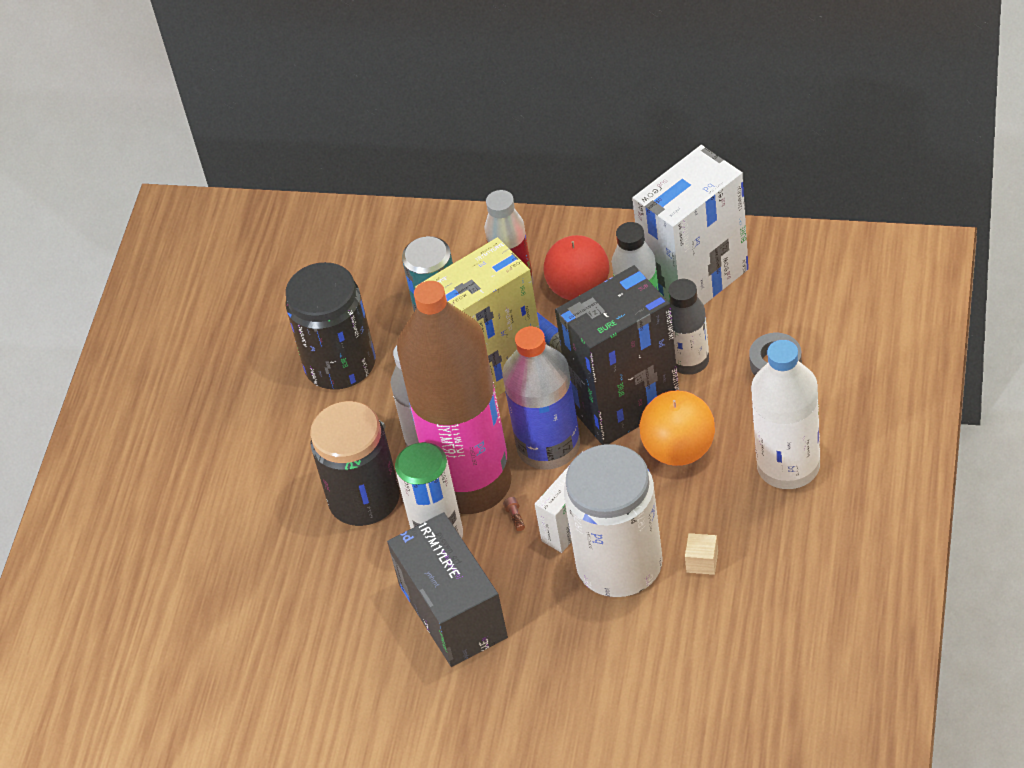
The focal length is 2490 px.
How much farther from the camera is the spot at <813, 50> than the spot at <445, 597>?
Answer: 0.41 metres, approximately.
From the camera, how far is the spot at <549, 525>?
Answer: Around 2.56 metres.
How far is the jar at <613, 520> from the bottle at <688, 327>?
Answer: Looks like 0.30 metres.
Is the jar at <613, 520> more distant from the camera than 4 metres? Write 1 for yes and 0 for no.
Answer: 0
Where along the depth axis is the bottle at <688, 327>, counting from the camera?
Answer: Looks like 2.65 metres.
